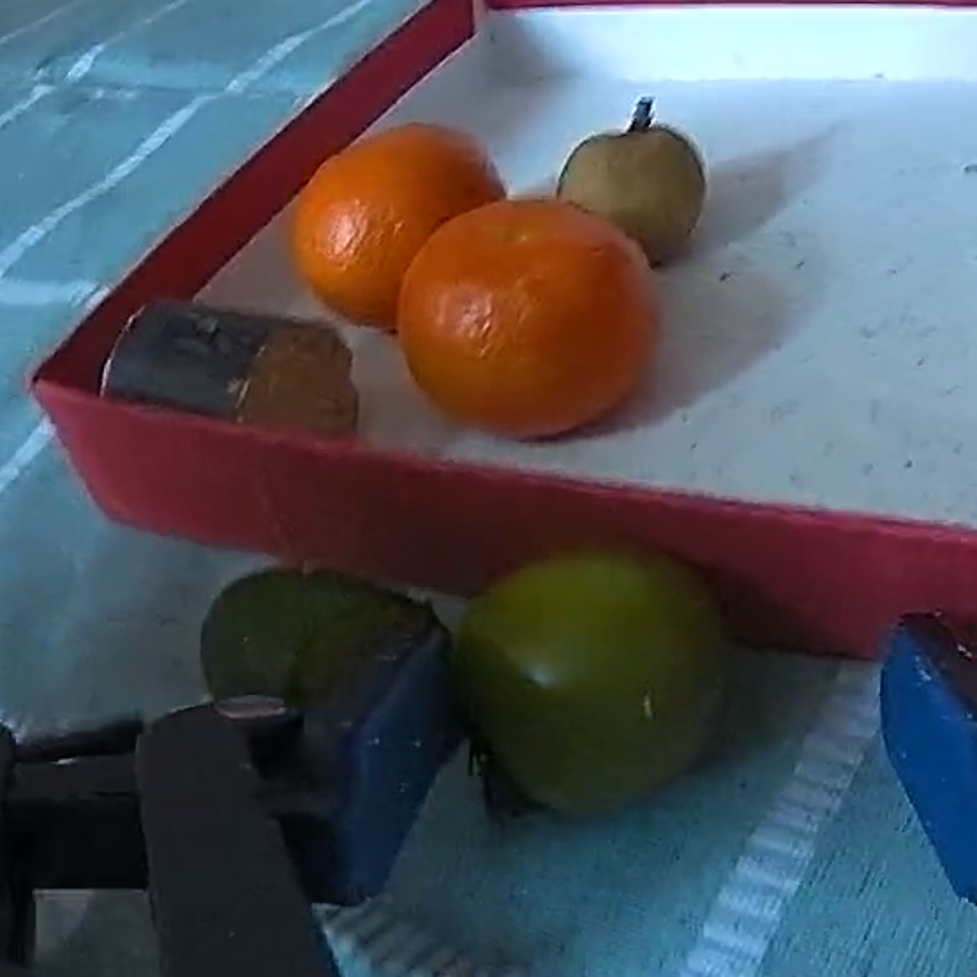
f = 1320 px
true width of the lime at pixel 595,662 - 3.3 centimetres
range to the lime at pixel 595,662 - 15.2 centimetres
